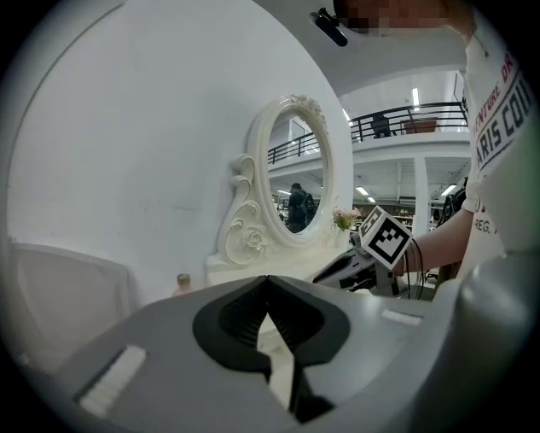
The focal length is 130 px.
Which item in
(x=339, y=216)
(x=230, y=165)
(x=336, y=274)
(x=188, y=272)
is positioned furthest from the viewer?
(x=339, y=216)

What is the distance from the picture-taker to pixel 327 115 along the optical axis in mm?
671

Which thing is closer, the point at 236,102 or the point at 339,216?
the point at 236,102

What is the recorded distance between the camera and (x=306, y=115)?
1.705ft

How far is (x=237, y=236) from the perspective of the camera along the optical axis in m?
0.34

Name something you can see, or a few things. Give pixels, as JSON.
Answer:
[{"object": "mirror", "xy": [297, 172]}]

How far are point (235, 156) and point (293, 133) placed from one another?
0.32 m

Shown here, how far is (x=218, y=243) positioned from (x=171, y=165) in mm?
237

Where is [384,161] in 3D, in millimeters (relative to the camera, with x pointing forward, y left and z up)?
(2108, -2459, 1163)

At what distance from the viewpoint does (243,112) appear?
35.1 cm

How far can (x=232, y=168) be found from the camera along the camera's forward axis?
0.36 meters

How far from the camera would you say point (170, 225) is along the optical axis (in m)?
0.27

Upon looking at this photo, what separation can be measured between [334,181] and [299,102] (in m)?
0.45

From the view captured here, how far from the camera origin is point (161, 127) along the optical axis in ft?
0.73

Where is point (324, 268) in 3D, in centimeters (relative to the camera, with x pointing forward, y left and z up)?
(26.4, -12.1, -11.6)

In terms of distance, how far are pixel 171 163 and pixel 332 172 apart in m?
0.72

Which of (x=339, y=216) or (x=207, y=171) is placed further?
(x=339, y=216)

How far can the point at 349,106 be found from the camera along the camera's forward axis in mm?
2910
